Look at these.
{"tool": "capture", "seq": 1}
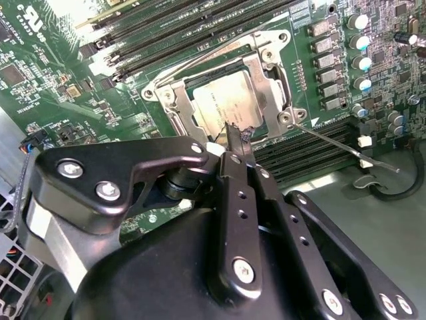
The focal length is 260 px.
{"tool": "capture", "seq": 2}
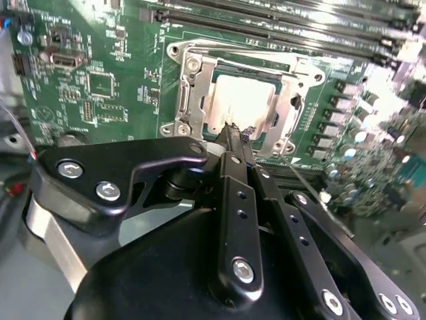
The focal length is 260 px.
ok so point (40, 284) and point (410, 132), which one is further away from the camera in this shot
Out of point (40, 284) and point (410, 132), the one further from the camera is point (410, 132).

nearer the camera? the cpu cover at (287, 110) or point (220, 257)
Between the cpu cover at (287, 110) and point (220, 257), the one that comes first in depth is point (220, 257).

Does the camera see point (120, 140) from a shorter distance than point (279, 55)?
Nope.

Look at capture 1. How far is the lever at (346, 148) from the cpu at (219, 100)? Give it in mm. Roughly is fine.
The Euclidean distance from the lever at (346, 148) to the cpu at (219, 100) measures 105 mm.

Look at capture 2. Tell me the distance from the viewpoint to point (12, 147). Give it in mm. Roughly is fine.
Seen from the camera, point (12, 147) lies at a depth of 213 mm.

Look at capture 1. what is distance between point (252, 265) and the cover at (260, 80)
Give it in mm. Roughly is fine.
Measured point to point, point (252, 265) and the cover at (260, 80) are 120 mm apart.

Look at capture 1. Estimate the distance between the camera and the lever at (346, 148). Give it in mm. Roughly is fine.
Measured from the camera, the lever at (346, 148) is 200 mm away.

